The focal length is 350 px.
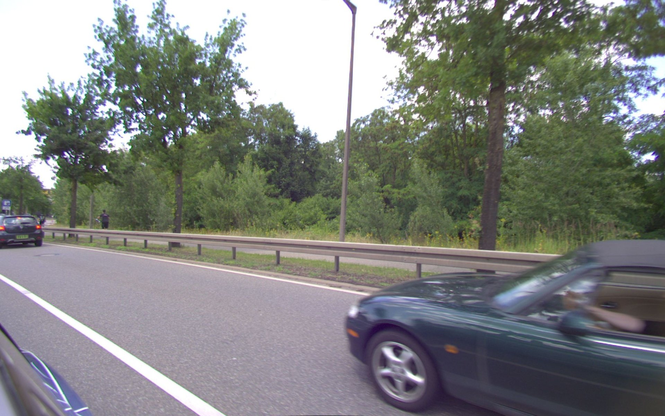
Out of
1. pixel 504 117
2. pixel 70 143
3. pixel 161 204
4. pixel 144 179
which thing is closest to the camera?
pixel 504 117

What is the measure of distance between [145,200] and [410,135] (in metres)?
21.8

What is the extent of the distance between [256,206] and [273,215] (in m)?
2.94

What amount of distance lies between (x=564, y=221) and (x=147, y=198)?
28.4 metres

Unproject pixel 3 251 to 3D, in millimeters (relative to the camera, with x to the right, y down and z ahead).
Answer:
(-14090, 1891, 15063)

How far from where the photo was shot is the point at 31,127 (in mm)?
20822

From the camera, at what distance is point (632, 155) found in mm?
14770

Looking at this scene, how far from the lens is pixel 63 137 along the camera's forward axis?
63.3ft

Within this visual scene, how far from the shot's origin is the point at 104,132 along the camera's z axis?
71.7 feet

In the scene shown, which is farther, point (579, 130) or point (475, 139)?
point (475, 139)

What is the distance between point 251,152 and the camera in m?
30.2

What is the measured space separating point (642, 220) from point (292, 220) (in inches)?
750

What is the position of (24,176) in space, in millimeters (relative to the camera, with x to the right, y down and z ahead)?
(-24456, -2375, 27911)

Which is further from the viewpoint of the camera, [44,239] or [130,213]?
[130,213]

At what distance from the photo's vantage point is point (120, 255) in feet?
41.5

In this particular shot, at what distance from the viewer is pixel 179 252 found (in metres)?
12.8

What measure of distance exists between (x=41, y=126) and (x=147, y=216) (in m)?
10.7

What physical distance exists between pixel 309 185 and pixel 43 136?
19.4m

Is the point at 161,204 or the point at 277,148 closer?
the point at 161,204

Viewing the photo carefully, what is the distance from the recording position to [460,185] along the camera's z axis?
1833 cm

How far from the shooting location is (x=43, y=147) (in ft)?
63.8

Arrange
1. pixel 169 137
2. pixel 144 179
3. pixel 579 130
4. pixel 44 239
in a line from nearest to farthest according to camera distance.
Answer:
pixel 579 130
pixel 169 137
pixel 44 239
pixel 144 179

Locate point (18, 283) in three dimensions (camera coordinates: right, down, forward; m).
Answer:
(-6.86, 1.65, 7.68)
